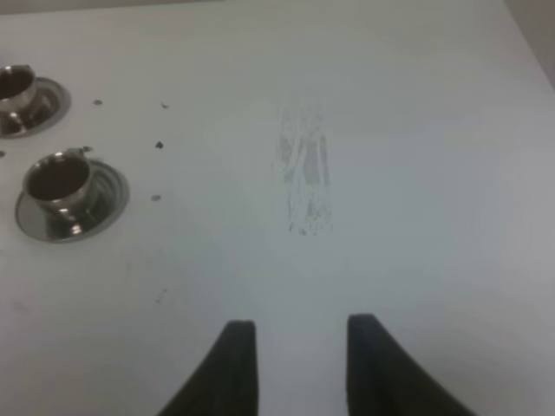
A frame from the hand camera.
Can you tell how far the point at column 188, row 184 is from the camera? 19.6 inches
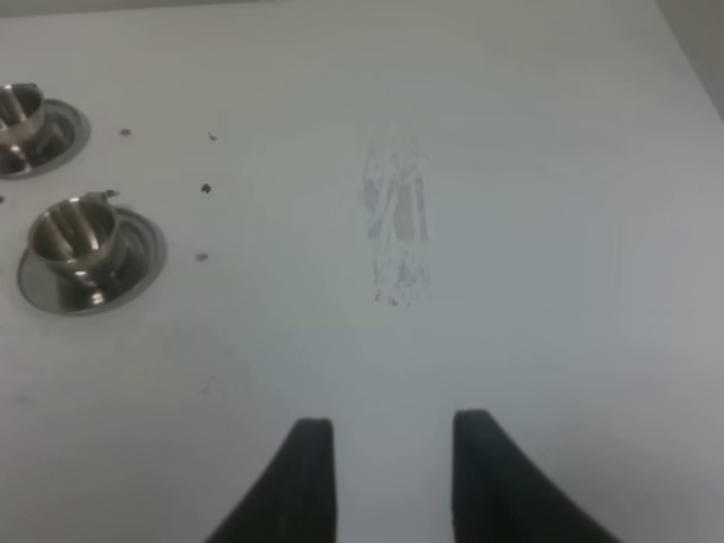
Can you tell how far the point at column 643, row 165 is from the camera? 20.8 inches
